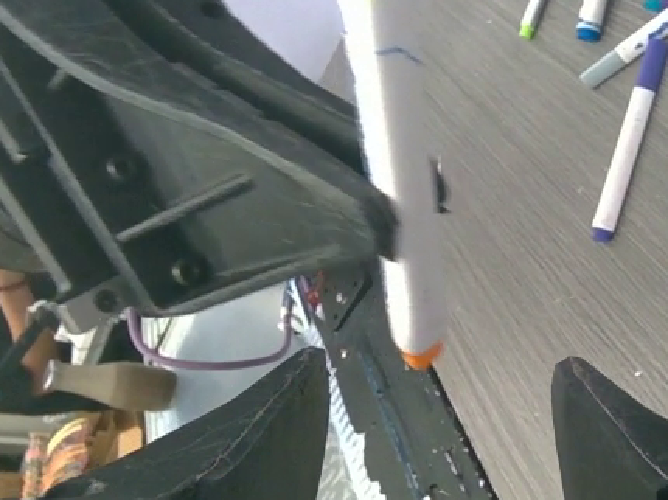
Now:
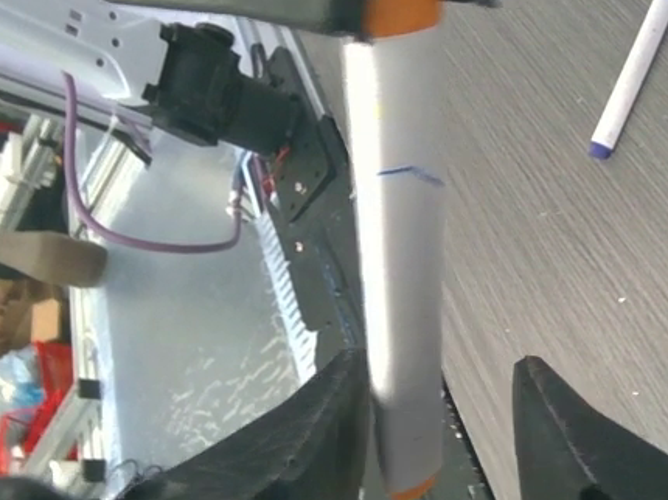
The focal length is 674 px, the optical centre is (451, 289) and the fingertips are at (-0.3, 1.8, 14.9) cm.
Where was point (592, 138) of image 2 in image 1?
[594, 223]
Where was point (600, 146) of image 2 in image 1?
[601, 230]
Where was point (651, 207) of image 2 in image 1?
[655, 282]
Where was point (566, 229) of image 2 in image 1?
[580, 311]
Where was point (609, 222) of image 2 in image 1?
[619, 301]
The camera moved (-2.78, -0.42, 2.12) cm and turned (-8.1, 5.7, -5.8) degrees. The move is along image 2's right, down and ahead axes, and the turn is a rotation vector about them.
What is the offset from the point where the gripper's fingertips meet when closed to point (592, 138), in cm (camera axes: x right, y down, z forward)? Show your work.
Match in image 1: (594, 223)
Lens distortion: small
With the camera's turn undone = (594, 223) rotated by (8.1, -5.7, 5.8) degrees = (538, 138)
Parallax in x = 538 - 592 = -54 px
Pixels from centre = 538 - 451 = 87 px
Depth = (focal length * move right - pixels from centre * move ahead) / parallax = (674 * (-2.78) - 87 * 2.12) / (-54) = (-1873.72 - 184.44) / (-54) = -2058.16 / (-54) = 38.1 cm
Right of the camera = (x - centre x) * depth / focal length = (592 - 451) * 38.1 / 674 = 8.0 cm
Down from the camera = (y - centre y) * depth / focal length = (138 - 289) * 38.1 / 674 = -8.5 cm
Offset = (right, down, depth) - fingertips = (8.0, -8.5, 38.1) - (-0.3, 1.8, 14.9) = (8.3, -10.3, 23.2) cm
Would the fingertips close on that exact spot? no
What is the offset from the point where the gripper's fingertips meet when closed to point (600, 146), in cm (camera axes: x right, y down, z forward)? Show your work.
Match in image 1: (601, 230)
Lens distortion: small
With the camera's turn undone = (601, 230) rotated by (8.1, -5.7, 5.8) degrees = (544, 146)
Parallax in x = 544 - 600 = -56 px
Pixels from centre = 544 - 451 = 93 px
Depth = (focal length * move right - pixels from centre * move ahead) / parallax = (674 * (-2.78) - 93 * 2.12) / (-56) = (-1873.72 - 197.16) / (-56) = -2070.88 / (-56) = 37.0 cm
Right of the camera = (x - centre x) * depth / focal length = (600 - 451) * 37.0 / 674 = 8.2 cm
Down from the camera = (y - centre y) * depth / focal length = (146 - 289) * 37.0 / 674 = -7.9 cm
Offset = (right, down, depth) - fingertips = (8.2, -7.9, 37.0) - (-0.3, 1.8, 14.9) = (8.5, -9.7, 22.1) cm
Would the fingertips close on that exact spot? no
